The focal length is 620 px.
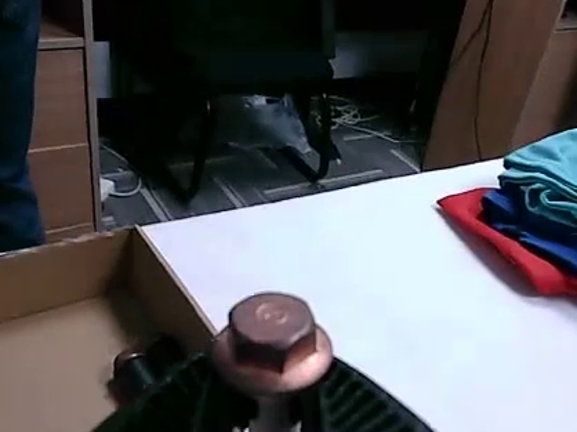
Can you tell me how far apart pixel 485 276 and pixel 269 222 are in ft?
0.586

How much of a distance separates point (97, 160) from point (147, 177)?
2.308ft

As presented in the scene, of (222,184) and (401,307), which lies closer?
(401,307)

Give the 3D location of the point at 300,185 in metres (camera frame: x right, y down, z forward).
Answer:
(0.038, -0.099, 2.041)

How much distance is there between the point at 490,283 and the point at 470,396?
124 mm

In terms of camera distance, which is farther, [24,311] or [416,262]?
[416,262]

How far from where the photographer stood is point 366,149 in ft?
7.585

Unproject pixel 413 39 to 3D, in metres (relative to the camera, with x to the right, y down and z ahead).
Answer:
(0.507, -0.715, 2.570)

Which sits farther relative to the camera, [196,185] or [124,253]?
[196,185]

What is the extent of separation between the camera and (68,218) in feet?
4.328

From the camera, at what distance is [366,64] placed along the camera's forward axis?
2540 millimetres

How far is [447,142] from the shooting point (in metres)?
2.167

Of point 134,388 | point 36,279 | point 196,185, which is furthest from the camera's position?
point 196,185

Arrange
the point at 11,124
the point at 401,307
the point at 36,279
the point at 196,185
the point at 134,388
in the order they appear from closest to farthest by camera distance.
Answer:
the point at 134,388 < the point at 36,279 < the point at 401,307 < the point at 11,124 < the point at 196,185

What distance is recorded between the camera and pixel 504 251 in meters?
0.496

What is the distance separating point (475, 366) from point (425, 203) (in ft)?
0.664

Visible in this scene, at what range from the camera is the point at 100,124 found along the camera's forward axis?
7.068ft

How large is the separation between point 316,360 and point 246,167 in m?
1.995

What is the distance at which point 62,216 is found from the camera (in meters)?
1.310

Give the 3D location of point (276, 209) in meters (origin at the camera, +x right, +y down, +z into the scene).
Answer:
(-0.010, -0.006, 0.536)

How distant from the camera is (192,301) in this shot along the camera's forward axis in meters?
0.350

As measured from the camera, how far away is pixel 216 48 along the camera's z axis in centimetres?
172.4

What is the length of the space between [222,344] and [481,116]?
201.6cm
